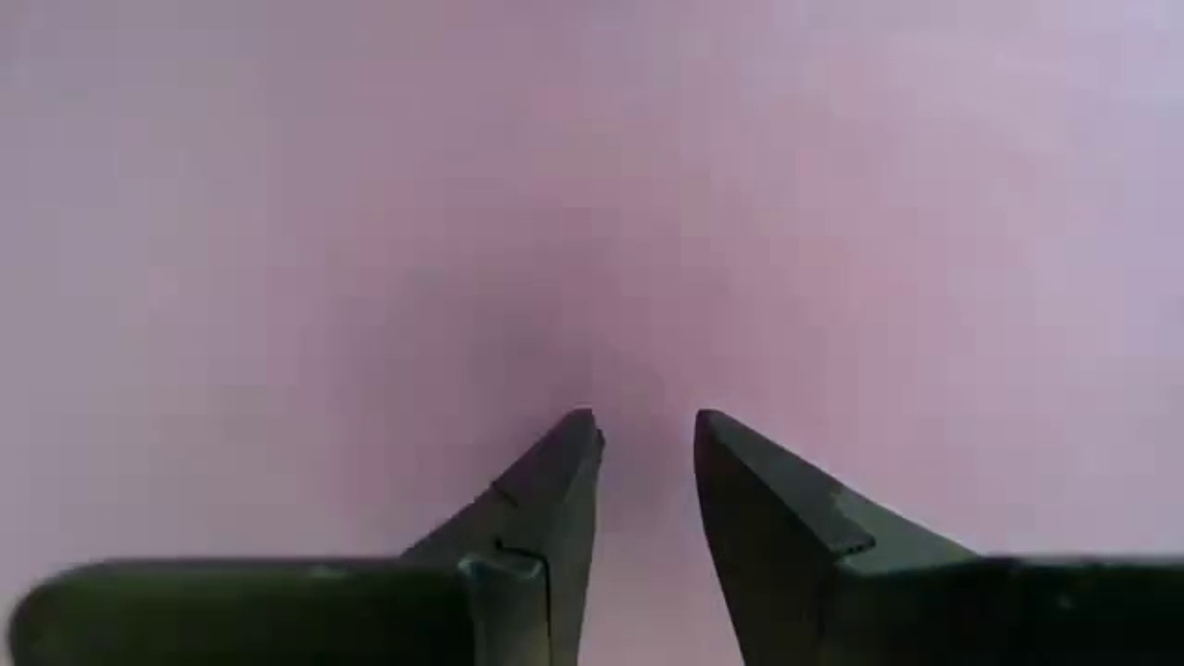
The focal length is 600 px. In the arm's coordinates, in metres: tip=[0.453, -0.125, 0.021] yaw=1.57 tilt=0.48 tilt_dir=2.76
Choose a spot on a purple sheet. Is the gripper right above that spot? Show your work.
Purple sheet: at (592, 204)
Spot straight below the gripper: (645, 441)
Error right in the picture ≈ -0.010 m
Error up in the picture ≈ 0.044 m
Picture right, in the arm's axes = (cos(yaw), sin(yaw)) = (cos(1.57), sin(1.57)) = (0.001, 1.000)
Picture up, in the arm's axes = (-sin(yaw), cos(yaw)) = (-1.000, 0.001)
Move = error right × picture right + error up × picture up = -0.010 × (0.001, 1.000) + 0.044 × (-1.000, 0.001) = (-0.044, -0.010) m
New position = tip + move = (0.453, -0.125) + (-0.044, -0.010) = (0.409, -0.135) m
Distance to move = √((-0.044)² + (-0.010)²) = 0.045 m
Lined up (within 0.02 m)? 0.045 ≥ 0.02, so no
